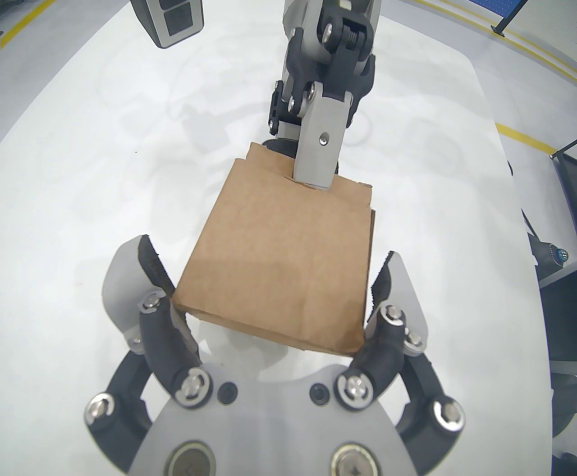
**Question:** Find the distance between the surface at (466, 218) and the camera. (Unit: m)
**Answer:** 0.237m

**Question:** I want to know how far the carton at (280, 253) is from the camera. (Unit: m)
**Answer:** 0.101m

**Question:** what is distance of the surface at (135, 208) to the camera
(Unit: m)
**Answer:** 0.178m

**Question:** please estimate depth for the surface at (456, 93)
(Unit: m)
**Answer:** 0.329m

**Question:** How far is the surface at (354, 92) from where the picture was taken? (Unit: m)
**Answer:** 0.114m

